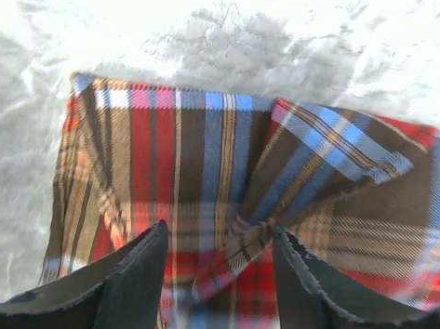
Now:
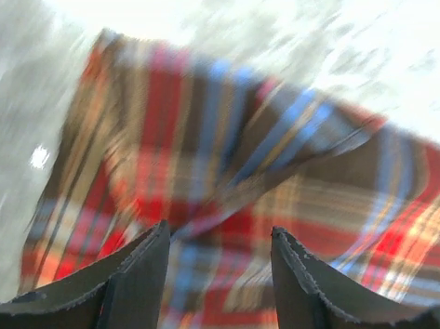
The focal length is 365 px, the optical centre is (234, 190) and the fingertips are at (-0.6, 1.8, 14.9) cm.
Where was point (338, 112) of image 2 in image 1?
[373, 128]
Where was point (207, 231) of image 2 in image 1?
[220, 290]
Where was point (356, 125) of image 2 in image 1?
[398, 145]
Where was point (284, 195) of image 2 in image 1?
[309, 238]
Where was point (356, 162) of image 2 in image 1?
[398, 196]
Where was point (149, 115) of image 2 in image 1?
[139, 162]
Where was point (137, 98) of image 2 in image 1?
[122, 144]
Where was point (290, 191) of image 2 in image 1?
[317, 234]
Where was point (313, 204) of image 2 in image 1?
[348, 246]
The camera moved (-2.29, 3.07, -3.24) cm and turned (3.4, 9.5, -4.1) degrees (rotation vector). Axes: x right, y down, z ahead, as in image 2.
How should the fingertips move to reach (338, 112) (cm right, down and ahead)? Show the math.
In image 1: (373, 128)
Lens distortion: small
Corrected for the turn = (373, 128) rotated by (-3.4, -9.5, 4.1) degrees = (310, 160)
Disparity in y = 160 - 112 = 48 px
Pixels from centre = 160 - 190 = -30 px
Depth = (focal length * move down - pixels from centre * move ahead) / disparity = (365 * 3.07 - (-30) * (-3.24)) / 48 = (1120.55 - 97.2) / 48 = 1023.35 / 48 = 21.3 cm
Right of the camera = (x - centre x) * depth / focal length = (338 - 234) * 21.3 / 365 = 6.1 cm
Down from the camera = (y - centre y) * depth / focal length = (112 - 190) * 21.3 / 365 = -4.6 cm
Offset = (right, down, depth) - fingertips = (6.1, -4.6, 21.3) - (-0.6, 1.8, 14.9) = (6.7, -6.4, 6.4) cm
Between the fingers? no
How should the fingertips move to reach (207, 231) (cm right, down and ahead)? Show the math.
In image 1: (220, 290)
Lens distortion: small
Corrected for the turn = (220, 290) rotated by (-3.4, -9.5, 4.1) degrees = (149, 313)
Disparity in y = 313 - 231 = 82 px
Pixels from centre = 313 - 190 = 123 px
Depth = (focal length * move down - pixels from centre * move ahead) / disparity = (365 * 3.07 - 123 * (-3.24)) / 82 = (1120.55 - (-398.52)) / 82 = 1519.07 / 82 = 18.5 cm
Right of the camera = (x - centre x) * depth / focal length = (207 - 234) * 18.5 / 365 = -1.4 cm
Down from the camera = (y - centre y) * depth / focal length = (231 - 190) * 18.5 / 365 = 2.1 cm
Offset = (right, down, depth) - fingertips = (-1.4, 2.1, 18.5) - (-0.6, 1.8, 14.9) = (-0.8, 0.3, 3.6) cm
Between the fingers? no
